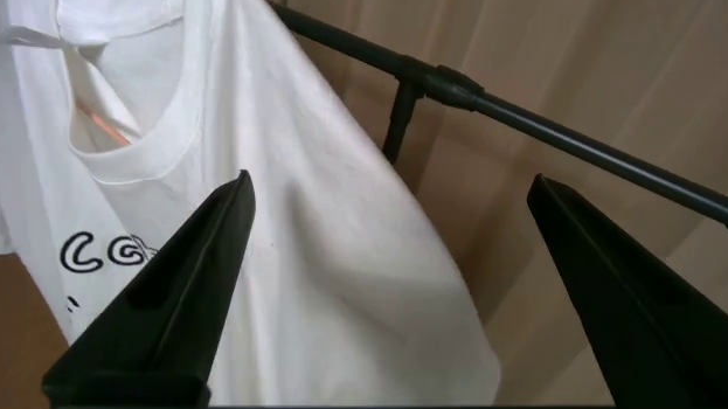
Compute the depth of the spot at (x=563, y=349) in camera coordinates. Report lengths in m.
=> roughly 0.712 metres
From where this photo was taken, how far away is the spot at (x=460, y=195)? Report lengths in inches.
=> roughly 27.5 inches
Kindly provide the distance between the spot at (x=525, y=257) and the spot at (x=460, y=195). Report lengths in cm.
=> roughly 16.0 centimetres
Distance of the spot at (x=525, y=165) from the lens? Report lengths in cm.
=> roughly 61.1 centimetres
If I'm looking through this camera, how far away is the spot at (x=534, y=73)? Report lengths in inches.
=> roughly 21.7 inches
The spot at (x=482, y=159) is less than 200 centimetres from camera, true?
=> yes
